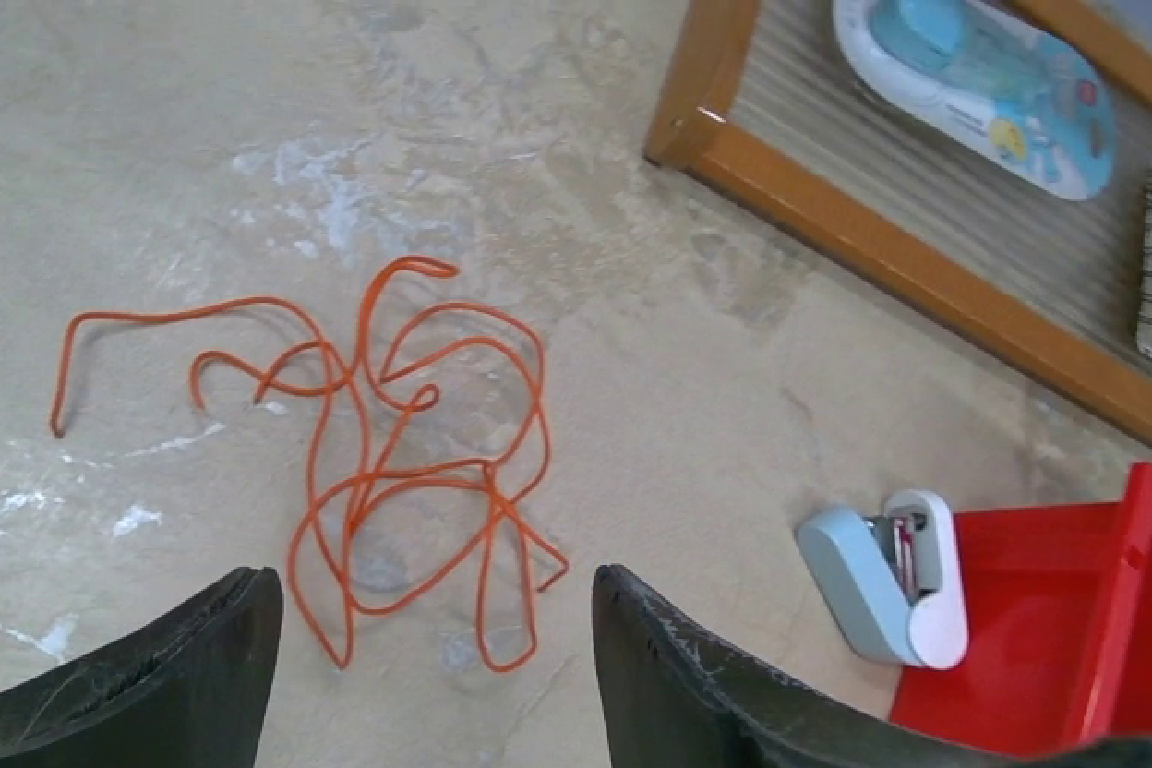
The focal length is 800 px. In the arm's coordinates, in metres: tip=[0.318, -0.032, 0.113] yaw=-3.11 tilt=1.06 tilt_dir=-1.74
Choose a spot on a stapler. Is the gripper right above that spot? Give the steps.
Stapler: at (879, 558)
Where the gripper would land: (335, 592)
Offset right in the picture ~ 0.193 m
Offset up in the picture ~ 0.013 m
Picture right, in the arm's axes = (cos(yaw), sin(yaw)) = (cos(-3.11), sin(-3.11)) = (-1.000, -0.032)
Picture up, in the arm's axes = (-sin(yaw), cos(yaw)) = (0.032, -1.000)
Move = offset right * picture right + offset up * picture up = 0.193 * (-1.000, -0.032) + 0.013 * (0.032, -1.000) = (-0.193, -0.019) m
Target = tip + move = (0.318, -0.032) + (-0.193, -0.019) = (0.125, -0.051) m
Distance to move = sqrt((-0.193)**2 + (-0.019)**2) = 0.194 m
Lined up (within 0.02 m)? 0.194 >= 0.02, so no
